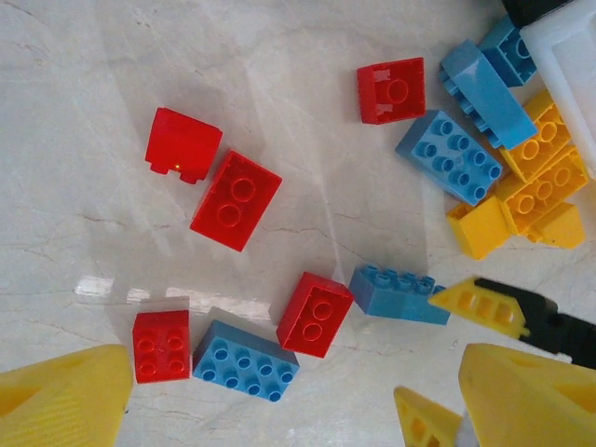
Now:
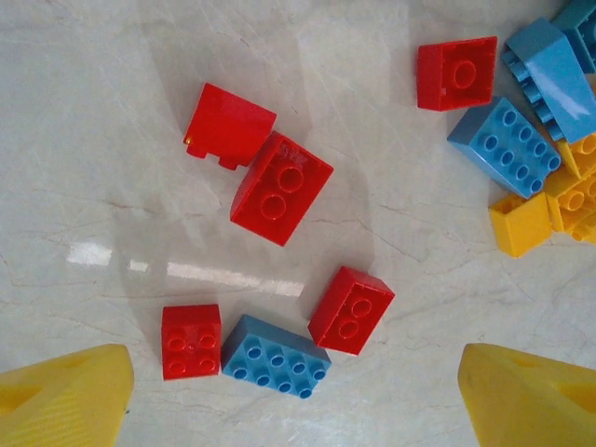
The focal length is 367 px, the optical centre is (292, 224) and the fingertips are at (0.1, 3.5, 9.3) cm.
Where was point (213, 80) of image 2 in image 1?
[171, 106]
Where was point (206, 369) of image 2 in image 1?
[175, 370]
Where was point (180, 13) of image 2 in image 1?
[140, 51]
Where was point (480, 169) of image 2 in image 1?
[427, 176]
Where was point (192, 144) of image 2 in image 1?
[154, 162]
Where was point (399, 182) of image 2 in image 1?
[354, 191]
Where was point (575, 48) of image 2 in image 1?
[496, 65]
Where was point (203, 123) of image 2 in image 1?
[160, 142]
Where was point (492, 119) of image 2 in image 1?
[431, 130]
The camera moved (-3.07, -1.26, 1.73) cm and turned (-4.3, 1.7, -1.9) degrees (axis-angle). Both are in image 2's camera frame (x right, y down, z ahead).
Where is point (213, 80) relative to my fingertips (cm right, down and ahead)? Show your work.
Same point in image 1: (171, 106)
Lens distortion: small
Corrected for the turn = (171, 106) rotated by (4.3, -1.7, 1.9) degrees = (160, 69)
Shift in x = 160 - 213 = -53 px
Pixels from centre = 160 - 292 = -132 px
Depth = (focal length × move right - pixels from centre × move ahead) / shift = (367 × (-3.07) - (-132) × 1.73) / (-53) = (-1126.69 - (-228.36)) / (-53) = -898.33 / (-53) = 16.9 cm
Right of the camera = (x - centre x) × depth / focal length = (213 - 292) × 16.9 / 367 = -3.6 cm
Down from the camera = (y - centre y) × depth / focal length = (80 - 224) × 16.9 / 367 = -6.6 cm
Offset = (right, down, depth) - fingertips = (-3.6, -6.6, 16.9) - (0.1, 3.5, 9.3) = (-3.7, -10.1, 7.6) cm
Between the fingers? no
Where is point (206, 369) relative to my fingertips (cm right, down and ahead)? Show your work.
Same point in image 1: (175, 370)
Lens distortion: small
Corrected for the turn = (175, 370) rotated by (4.3, -1.7, 1.9) degrees = (162, 336)
Shift in x = 162 - 206 = -44 px
Pixels from centre = 162 - 292 = -130 px
Depth = (focal length × move right - pixels from centre × move ahead) / shift = (367 × (-3.07) - (-130) × 1.73) / (-44) = (-1126.69 - (-224.9)) / (-44) = -901.79 / (-44) = 20.5 cm
Right of the camera = (x - centre x) × depth / focal length = (206 - 292) × 20.5 / 367 = -4.8 cm
Down from the camera = (y - centre y) × depth / focal length = (369 - 224) × 20.5 / 367 = 8.1 cm
Offset = (right, down, depth) - fingertips = (-4.8, 8.1, 20.5) - (0.1, 3.5, 9.3) = (-4.9, 4.6, 11.2) cm
Between the fingers? no
